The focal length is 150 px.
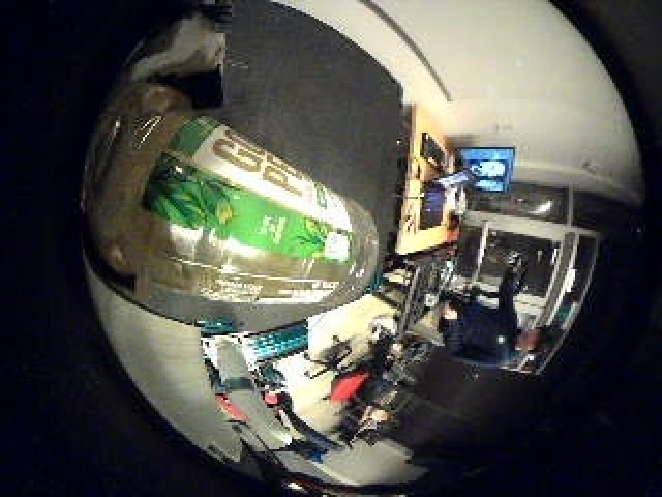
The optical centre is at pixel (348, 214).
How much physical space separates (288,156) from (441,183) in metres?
0.77

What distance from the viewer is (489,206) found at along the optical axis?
2269 millimetres

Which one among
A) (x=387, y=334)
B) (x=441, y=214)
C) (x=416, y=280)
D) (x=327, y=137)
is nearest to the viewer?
(x=327, y=137)

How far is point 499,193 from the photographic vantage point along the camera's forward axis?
2124 millimetres

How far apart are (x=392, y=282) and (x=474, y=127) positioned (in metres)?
1.54

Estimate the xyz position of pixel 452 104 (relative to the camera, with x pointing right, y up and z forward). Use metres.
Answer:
(0.513, 0.579, 0.671)

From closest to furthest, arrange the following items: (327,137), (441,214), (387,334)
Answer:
1. (327,137)
2. (441,214)
3. (387,334)

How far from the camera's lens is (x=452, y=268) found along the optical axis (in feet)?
3.86

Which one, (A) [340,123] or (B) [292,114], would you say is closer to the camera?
(B) [292,114]

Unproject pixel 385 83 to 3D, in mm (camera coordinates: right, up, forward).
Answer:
(119, 527, 538)

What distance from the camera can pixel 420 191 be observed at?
2.478ft

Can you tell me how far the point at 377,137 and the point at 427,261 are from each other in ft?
2.16

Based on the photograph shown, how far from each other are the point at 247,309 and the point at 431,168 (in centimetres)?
98.9

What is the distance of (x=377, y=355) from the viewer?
7.727 feet

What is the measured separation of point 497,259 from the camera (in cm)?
202.3

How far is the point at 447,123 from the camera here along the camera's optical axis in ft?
2.78

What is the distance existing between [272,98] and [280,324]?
54.4cm

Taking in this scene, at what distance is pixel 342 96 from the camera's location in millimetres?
408

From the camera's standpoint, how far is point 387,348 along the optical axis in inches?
82.76

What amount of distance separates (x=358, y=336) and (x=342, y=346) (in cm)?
30.8

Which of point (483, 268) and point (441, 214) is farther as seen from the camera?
point (483, 268)

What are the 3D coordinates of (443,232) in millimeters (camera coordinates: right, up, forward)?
(654, -158, 1104)

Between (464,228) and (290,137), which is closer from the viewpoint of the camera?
(290,137)
